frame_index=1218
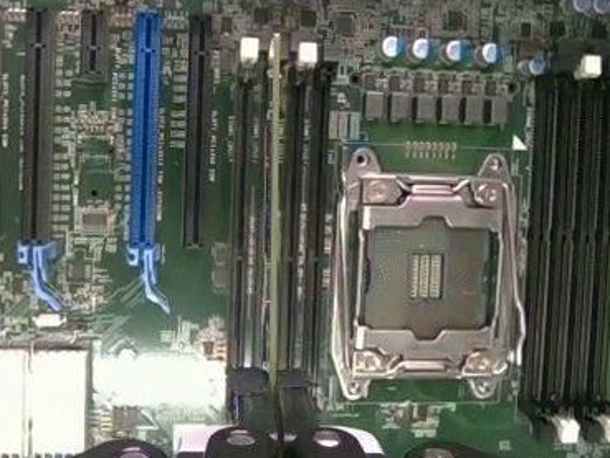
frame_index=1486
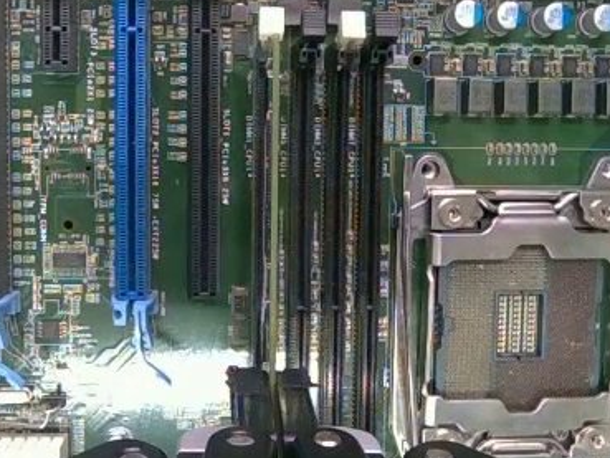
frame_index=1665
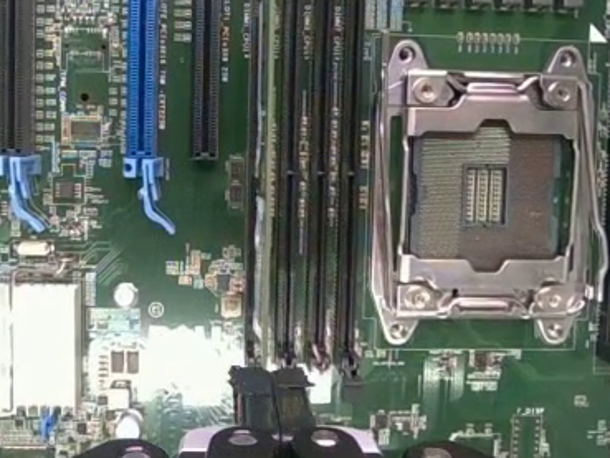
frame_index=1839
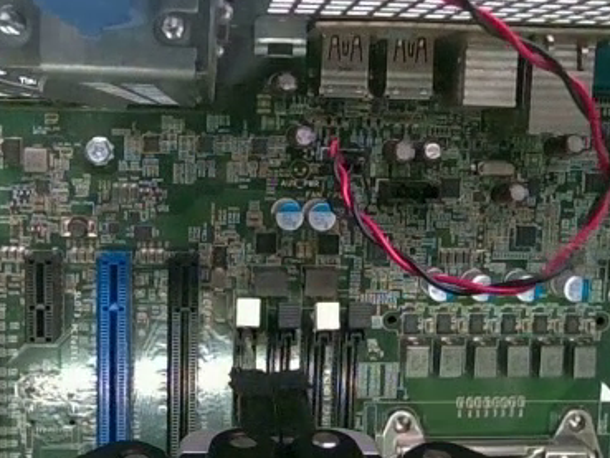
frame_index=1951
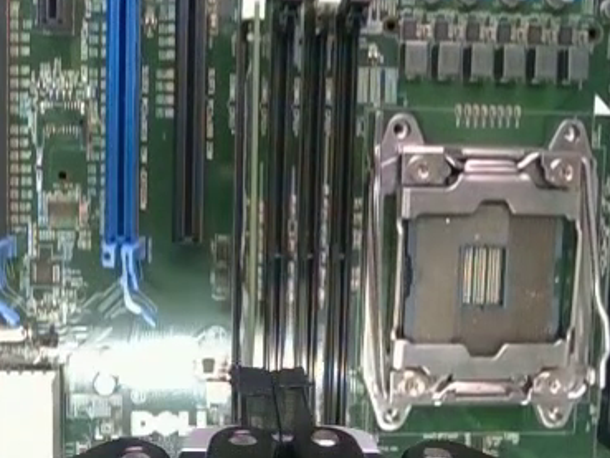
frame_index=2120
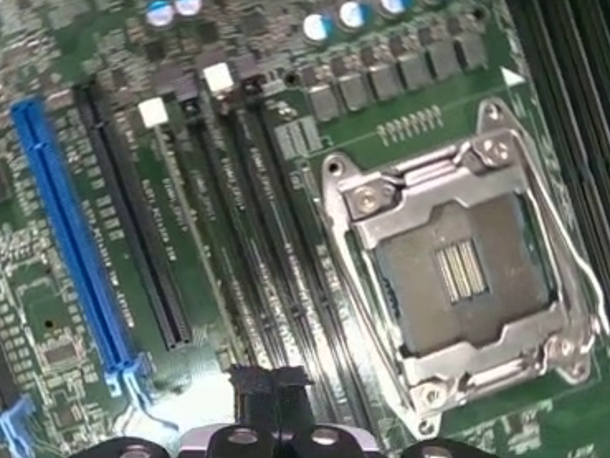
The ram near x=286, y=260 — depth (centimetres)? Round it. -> About 22 cm
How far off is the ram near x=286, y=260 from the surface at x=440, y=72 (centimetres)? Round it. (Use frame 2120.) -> About 8 cm
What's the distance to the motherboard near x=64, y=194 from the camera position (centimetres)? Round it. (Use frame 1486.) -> About 19 cm
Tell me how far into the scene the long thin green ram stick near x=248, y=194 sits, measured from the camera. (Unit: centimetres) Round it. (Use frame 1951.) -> About 21 cm
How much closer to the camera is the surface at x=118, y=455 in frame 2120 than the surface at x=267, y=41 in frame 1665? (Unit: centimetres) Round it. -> 11 cm
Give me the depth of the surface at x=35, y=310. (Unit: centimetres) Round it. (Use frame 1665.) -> About 21 cm
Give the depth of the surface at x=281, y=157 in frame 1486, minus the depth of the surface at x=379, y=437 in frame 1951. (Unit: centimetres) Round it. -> -3 cm
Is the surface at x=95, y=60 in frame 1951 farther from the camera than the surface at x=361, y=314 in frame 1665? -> No
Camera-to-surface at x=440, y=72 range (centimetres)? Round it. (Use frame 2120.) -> About 21 cm
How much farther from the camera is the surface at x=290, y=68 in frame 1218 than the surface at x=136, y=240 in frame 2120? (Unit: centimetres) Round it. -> 5 cm
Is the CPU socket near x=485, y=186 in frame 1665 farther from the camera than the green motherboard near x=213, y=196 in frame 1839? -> Yes
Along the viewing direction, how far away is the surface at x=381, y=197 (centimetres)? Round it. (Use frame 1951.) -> About 21 cm
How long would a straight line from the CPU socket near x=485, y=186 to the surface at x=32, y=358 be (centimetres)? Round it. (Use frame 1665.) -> About 16 cm
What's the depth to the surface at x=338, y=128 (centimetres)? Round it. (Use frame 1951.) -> About 21 cm
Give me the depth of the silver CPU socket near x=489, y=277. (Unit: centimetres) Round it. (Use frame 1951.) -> About 22 cm
